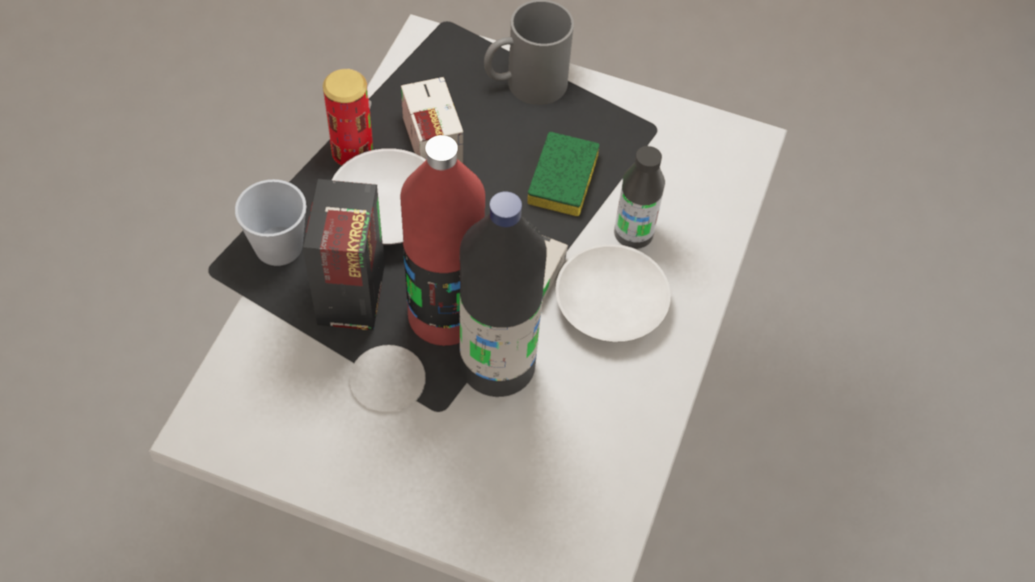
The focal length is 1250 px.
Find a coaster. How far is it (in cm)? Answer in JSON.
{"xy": [387, 379], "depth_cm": 142.7}
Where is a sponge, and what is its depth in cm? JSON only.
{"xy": [563, 174], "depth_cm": 157.0}
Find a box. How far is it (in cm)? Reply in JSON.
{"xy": [344, 254], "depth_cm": 133.4}
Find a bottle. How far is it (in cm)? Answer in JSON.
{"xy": [437, 238], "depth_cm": 127.5}
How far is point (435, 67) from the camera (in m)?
1.691
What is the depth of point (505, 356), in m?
1.345
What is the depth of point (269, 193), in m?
1.492
